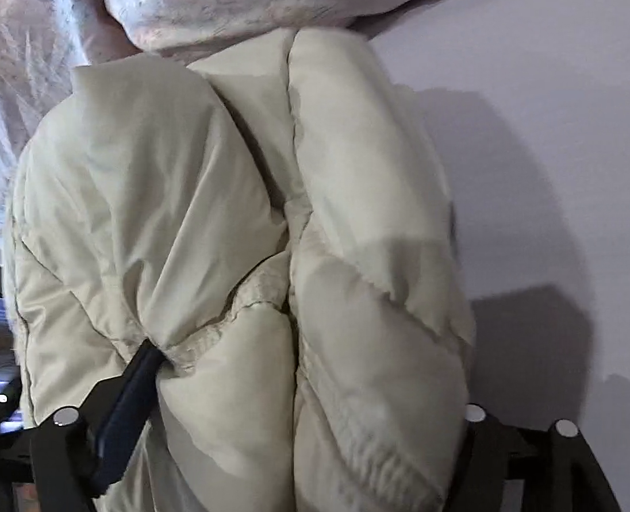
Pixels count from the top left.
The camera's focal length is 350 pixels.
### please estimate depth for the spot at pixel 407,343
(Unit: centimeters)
Approximately 7.6 cm.

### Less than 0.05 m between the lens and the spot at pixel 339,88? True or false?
false

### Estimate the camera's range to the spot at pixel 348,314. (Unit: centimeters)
Maybe 8.1 cm.

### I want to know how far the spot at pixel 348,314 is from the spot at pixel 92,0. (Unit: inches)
Approximately 11.5 in.

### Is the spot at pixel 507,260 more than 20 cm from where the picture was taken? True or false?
false

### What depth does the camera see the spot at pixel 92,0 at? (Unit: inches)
Its depth is about 7.1 in.

